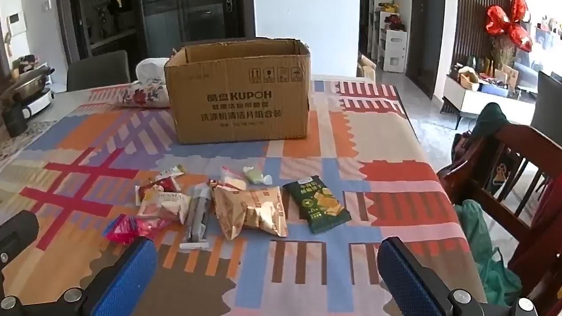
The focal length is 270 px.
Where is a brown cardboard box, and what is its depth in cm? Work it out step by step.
Position in the image: (237, 90)
Edges: (168, 93), (308, 86)
Size in pixels = sqrt((308 - 168)^2 + (93 - 86)^2) = 140 px
True size ≈ 22.5 cm
Distance from the camera = focal length * true size / size in pixels = 270 * 22.5 / 140 = 43.4 cm
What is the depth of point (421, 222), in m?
0.291
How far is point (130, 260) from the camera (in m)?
0.084
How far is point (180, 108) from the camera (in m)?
0.425
